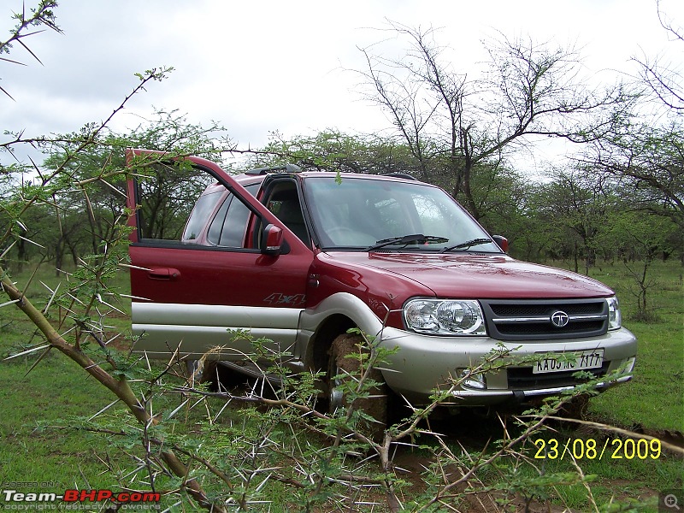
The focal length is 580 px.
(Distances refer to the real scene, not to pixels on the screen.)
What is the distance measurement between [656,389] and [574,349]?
2.65m

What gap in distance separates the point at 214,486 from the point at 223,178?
281 centimetres

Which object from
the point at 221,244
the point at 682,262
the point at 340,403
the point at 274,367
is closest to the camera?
the point at 274,367

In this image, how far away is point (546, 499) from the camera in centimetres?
124

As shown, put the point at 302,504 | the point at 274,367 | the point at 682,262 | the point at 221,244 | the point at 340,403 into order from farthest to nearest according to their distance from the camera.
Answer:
1. the point at 682,262
2. the point at 221,244
3. the point at 340,403
4. the point at 274,367
5. the point at 302,504

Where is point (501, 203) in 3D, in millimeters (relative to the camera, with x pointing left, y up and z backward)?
(-2863, 960, -10492)

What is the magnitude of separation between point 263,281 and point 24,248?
18354 millimetres

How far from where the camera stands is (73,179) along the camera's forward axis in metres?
1.76

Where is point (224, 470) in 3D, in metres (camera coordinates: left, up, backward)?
(0.26, -0.48, -1.32)

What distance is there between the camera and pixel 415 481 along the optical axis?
120 inches

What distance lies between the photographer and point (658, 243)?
14289 millimetres

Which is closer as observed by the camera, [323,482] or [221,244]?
[323,482]

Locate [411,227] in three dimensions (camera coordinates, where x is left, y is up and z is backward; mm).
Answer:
(-538, 221, -4508)

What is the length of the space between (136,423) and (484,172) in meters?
9.71

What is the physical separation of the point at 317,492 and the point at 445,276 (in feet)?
6.78

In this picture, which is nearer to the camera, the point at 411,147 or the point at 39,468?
the point at 39,468

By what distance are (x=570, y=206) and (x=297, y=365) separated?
17004 millimetres

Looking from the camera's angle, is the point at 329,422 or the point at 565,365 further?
the point at 565,365

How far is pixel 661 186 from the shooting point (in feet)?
13.4

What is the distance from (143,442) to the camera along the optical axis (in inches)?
49.2

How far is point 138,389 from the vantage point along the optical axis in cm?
151

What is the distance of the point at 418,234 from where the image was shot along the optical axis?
4.22m

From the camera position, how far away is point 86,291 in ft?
4.70
